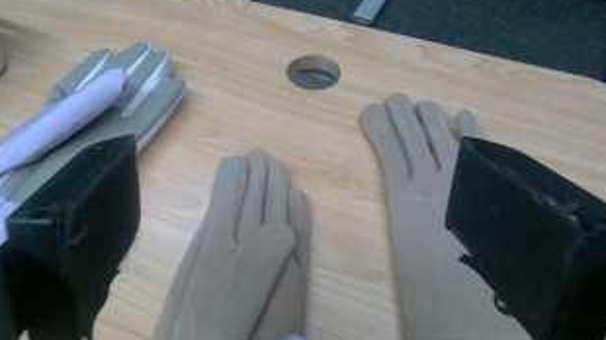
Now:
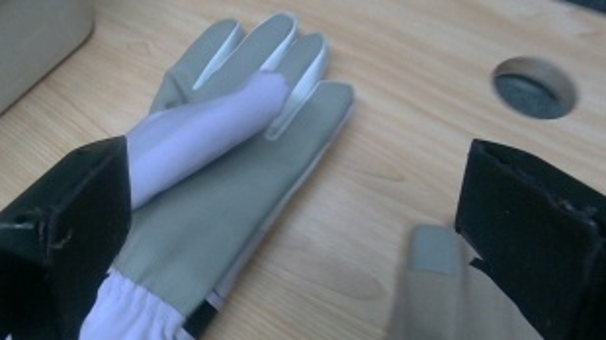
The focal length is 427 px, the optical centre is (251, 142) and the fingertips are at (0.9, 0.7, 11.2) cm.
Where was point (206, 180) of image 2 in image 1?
[77, 143]
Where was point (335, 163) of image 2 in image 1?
[176, 131]
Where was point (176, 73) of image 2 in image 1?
[63, 84]
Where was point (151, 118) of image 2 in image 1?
[40, 109]
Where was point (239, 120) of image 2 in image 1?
[93, 99]
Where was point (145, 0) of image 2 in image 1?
[47, 45]
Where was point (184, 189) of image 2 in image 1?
[62, 150]
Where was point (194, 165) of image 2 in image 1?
[65, 131]
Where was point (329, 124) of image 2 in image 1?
[164, 103]
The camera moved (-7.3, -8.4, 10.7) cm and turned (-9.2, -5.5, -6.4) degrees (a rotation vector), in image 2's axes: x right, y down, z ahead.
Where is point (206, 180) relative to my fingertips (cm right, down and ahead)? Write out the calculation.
Match in image 1: (77, 143)
Lens distortion: small
With the camera's turn undone = (77, 143) rotated by (9.2, 5.5, 6.4) degrees = (126, 58)
Parallax in y = 58 − 180 = -122 px
Pixels from centre = 58 − 142 = -84 px
Depth = (focal length × move down − pixels from centre × move ahead) / parallax = (427 × (-8.4) − (-84) × 10.7) / (-122) = (-3586.8 − (-898.8)) / (-122) = -2688 / (-122) = 22.0 cm
Right of the camera = (x − centre x) × depth / focal length = (206 − 251) × 22.0 / 427 = -2.3 cm
Down from the camera = (y − centre y) × depth / focal length = (180 − 142) × 22.0 / 427 = 2.0 cm
Offset = (right, down, depth) − fingertips = (-2.3, 2.0, 22.0) − (0.9, 0.7, 11.2) = (-3.2, 1.3, 10.8) cm
If I closed now, would that point be between the fingertips? no
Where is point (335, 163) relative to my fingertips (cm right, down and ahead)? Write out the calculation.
Match in image 1: (176, 131)
Lens distortion: small
With the camera's turn undone = (176, 131) rotated by (9.2, 5.5, 6.4) degrees = (222, 56)
Parallax in x = 222 − 335 = -113 px
Pixels from centre = 222 − 251 = -29 px
Depth = (focal length × move right − pixels from centre × move ahead) / parallax = (427 × (-7.3) − (-29) × 10.7) / (-113) = (-3117.1 − (-310.3)) / (-113) = -2806.8 / (-113) = 24.8 cm
Right of the camera = (x − centre x) × depth / focal length = (335 − 251) × 24.8 / 427 = 4.9 cm
Down from the camera = (y − centre y) × depth / focal length = (163 − 142) × 24.8 / 427 = 1.2 cm
Offset = (right, down, depth) − fingertips = (4.9, 1.2, 24.8) − (0.9, 0.7, 11.2) = (4.0, 0.5, 13.6) cm
If I closed now, would that point be between the fingertips? no
